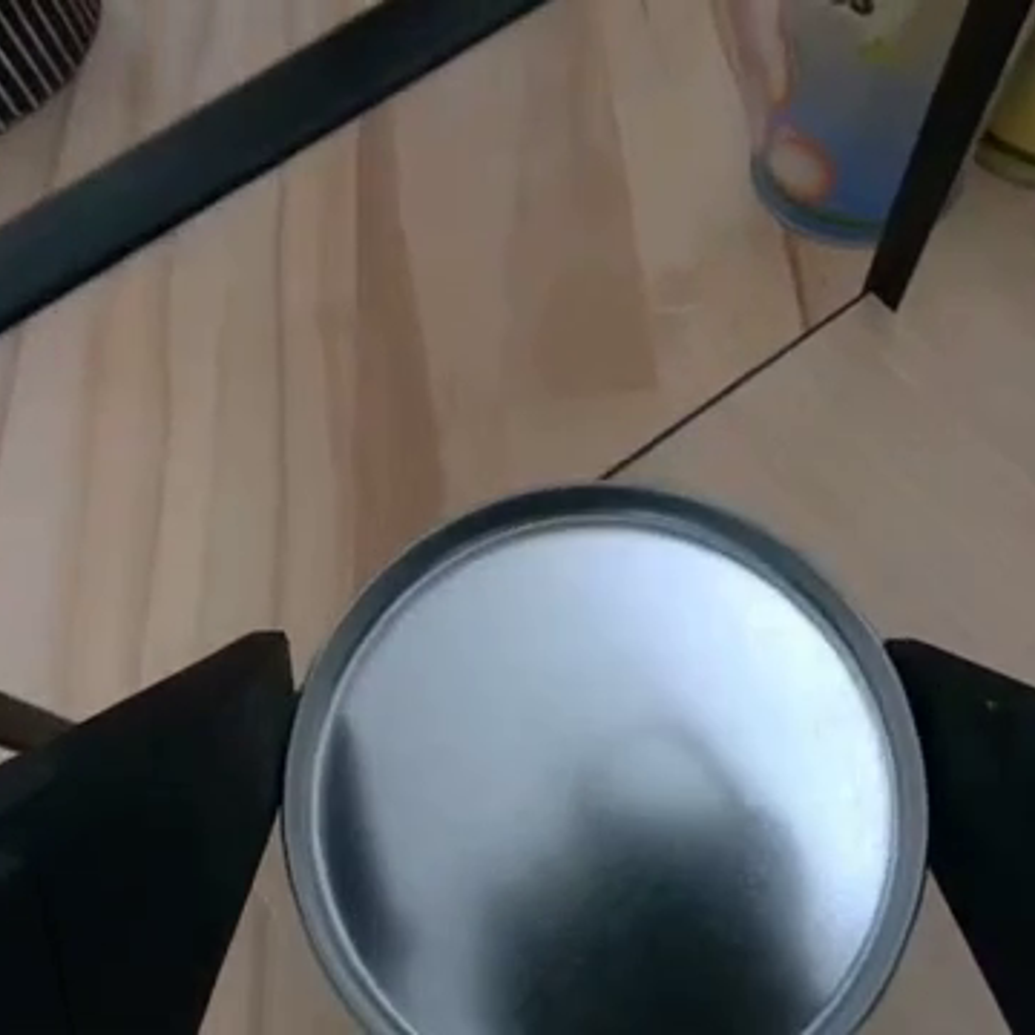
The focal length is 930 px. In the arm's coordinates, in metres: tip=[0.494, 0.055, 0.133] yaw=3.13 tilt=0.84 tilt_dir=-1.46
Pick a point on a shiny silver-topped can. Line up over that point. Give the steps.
Shiny silver-topped can: pixel (602, 763)
Spot straight below the gripper: (606, 688)
Offset right in the image ≈ 0.000 m
Offset up in the image ≈ -0.012 m
Image right, in the arm's axes = (cos(yaw), sin(yaw)) = (cos(3.13), sin(3.13)) = (-1.000, 0.012)
Image up, in the arm's axes = (-sin(yaw), cos(yaw)) = (-0.012, -1.000)
Move = offset right × image right + offset up × image up = 0.000 × (-1.000, 0.012) + (-0.012) × (-0.012, -1.000) = (0.000, 0.012) m
Goal = tip + move = (0.494, 0.055) + (0.000, 0.012) = (0.494, 0.067) m
Length of the move = √(0.000² + 0.012²) = 0.012 m
Lined up before moving (within 0.02 m)? 0.012 < 0.02, so yes
